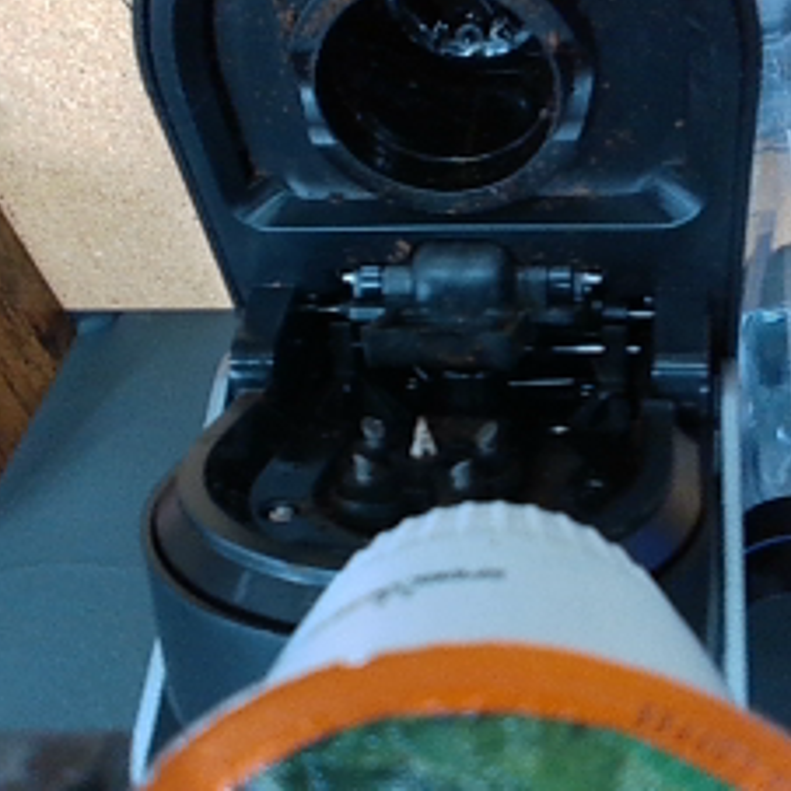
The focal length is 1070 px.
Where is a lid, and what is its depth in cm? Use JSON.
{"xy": [362, 106], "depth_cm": 22.9}
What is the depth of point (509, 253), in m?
0.236
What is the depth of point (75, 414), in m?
0.660
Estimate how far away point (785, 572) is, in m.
0.258
